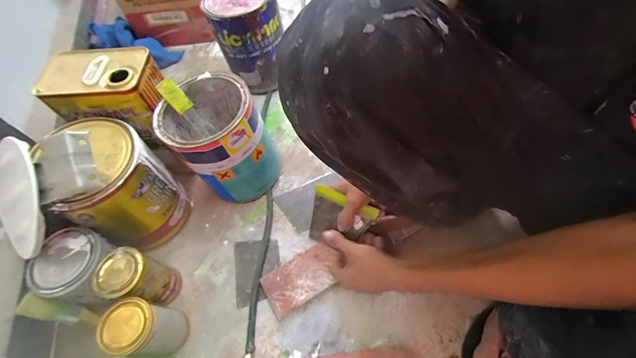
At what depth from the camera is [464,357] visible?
1.543ft

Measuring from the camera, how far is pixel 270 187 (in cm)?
63.5

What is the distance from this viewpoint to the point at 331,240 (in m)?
0.489

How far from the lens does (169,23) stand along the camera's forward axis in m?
0.835

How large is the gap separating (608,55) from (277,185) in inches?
21.07

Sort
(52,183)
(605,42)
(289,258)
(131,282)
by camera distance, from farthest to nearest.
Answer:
1. (289,258)
2. (131,282)
3. (52,183)
4. (605,42)

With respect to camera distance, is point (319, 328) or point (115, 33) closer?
point (319, 328)

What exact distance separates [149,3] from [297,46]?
2.582 ft

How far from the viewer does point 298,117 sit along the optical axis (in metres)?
0.235

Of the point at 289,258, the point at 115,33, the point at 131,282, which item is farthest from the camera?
the point at 115,33

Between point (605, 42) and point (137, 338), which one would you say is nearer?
point (605, 42)

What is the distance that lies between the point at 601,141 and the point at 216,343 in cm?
56.2

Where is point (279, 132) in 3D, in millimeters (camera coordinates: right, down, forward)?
(-93, -111, 719)

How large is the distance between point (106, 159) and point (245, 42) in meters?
0.373

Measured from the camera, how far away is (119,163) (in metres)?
0.444

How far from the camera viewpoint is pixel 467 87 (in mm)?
233

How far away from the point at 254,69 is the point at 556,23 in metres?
0.616

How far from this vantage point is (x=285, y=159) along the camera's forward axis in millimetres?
681

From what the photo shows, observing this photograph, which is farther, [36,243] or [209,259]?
[209,259]

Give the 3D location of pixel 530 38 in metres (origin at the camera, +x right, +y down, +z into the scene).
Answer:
(0.159, -0.105, 0.224)

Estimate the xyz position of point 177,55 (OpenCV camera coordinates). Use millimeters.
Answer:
(-412, -362, 880)

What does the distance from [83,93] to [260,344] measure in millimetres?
483

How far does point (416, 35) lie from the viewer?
197mm
